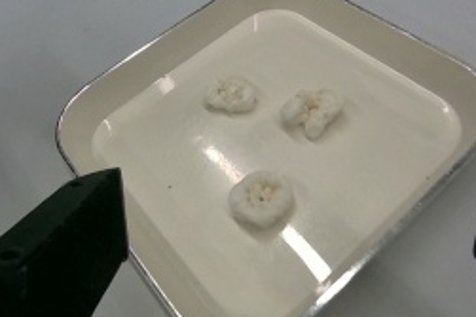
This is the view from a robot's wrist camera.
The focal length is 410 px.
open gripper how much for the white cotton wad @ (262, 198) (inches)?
About 0.9 inches

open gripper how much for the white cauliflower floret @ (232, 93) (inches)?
About 1.0 inches

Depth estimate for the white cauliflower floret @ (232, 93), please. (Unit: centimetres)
About 19.4 centimetres

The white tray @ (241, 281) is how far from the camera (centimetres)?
About 15.2 centimetres

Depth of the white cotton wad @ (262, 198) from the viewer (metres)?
About 0.163 metres

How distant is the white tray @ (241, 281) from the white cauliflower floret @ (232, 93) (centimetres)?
About 8.7 centimetres

